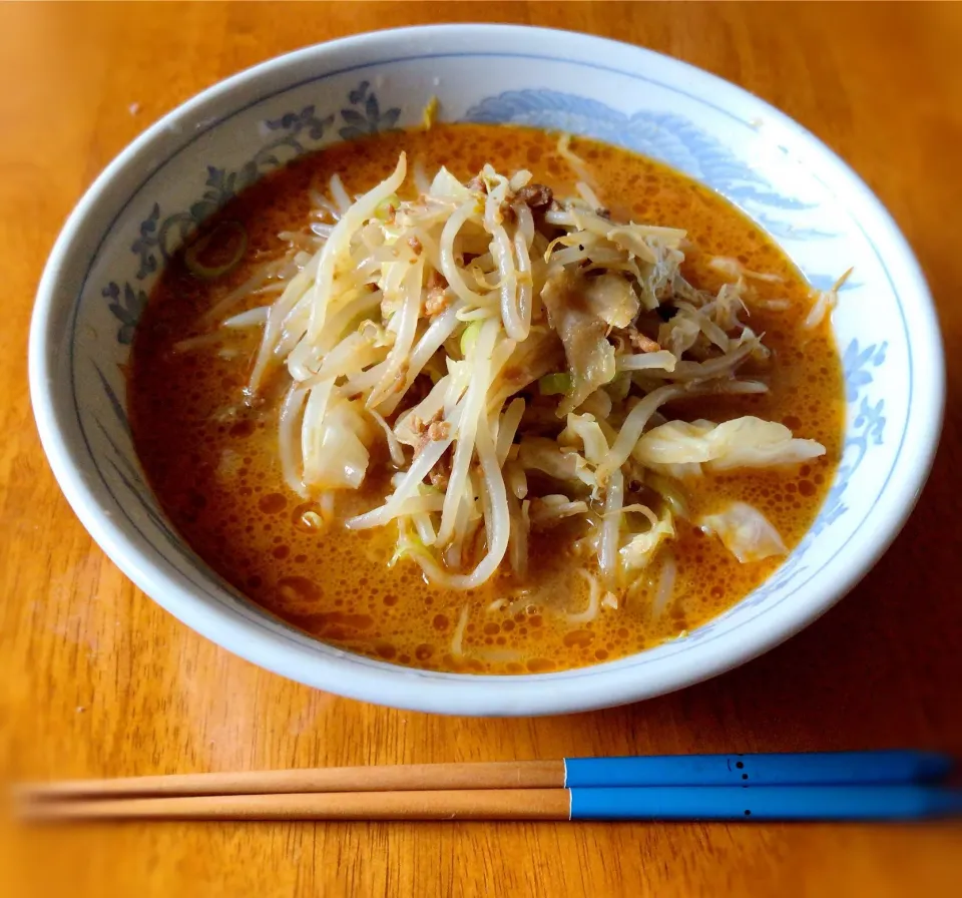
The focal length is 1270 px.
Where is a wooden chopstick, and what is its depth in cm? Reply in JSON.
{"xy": [529, 778], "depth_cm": 29.7}
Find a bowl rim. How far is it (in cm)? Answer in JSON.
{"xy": [429, 683], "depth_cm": 27.3}
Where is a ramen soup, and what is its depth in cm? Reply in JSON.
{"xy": [484, 400], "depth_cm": 32.2}
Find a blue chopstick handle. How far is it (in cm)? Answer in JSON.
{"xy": [760, 769], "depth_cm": 29.9}
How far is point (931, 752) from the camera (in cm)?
30.2
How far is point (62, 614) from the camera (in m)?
0.327
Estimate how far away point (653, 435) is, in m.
0.335
